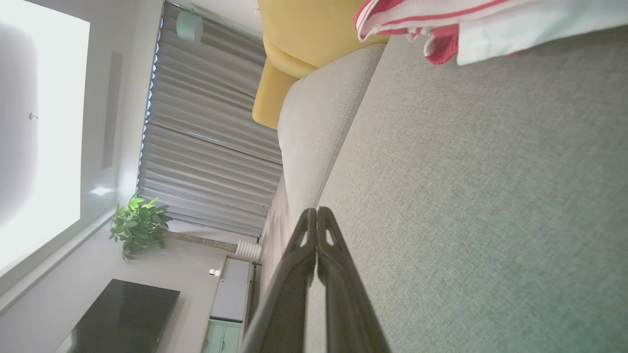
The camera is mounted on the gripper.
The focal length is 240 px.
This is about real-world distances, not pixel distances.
- What distance is there between pixel [44, 136] and pixel [237, 61]?
- 2.19 metres
- camera to pixel [237, 61] distance pls
- 3.15 metres
- When you look at this picture and think about how far things are from the camera, which would you say is nearer, pixel [395, 299] or pixel [145, 304]?
- pixel [395, 299]
- Work out how far pixel [283, 50] is from the camera's viewpoint.
- 1.42 metres
- Which of these is closer to the viewer: pixel [257, 63] or pixel [44, 136]?
- pixel [44, 136]
- Let me know the depth of pixel [134, 119].
- 3.23 metres
- From pixel [283, 50], how far is pixel [145, 304]?
- 2.70 metres
